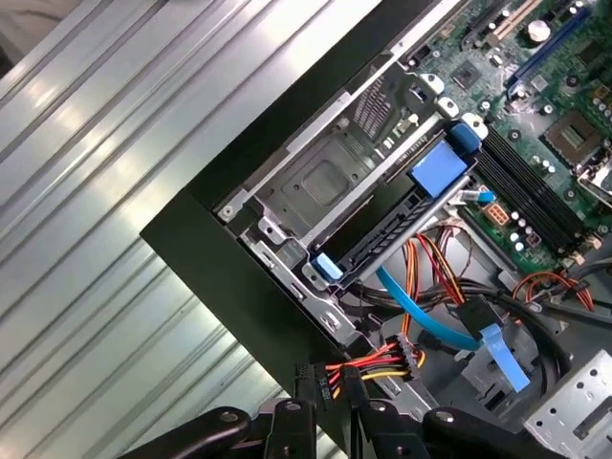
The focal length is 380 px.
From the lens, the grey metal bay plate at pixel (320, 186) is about 14.5 in away.
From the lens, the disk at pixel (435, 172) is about 8.3 in away.
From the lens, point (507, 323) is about 12.1 in away.
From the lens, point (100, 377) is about 14.8 in away.
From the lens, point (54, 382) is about 14.8 in away.
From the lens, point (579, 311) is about 11.3 in away.
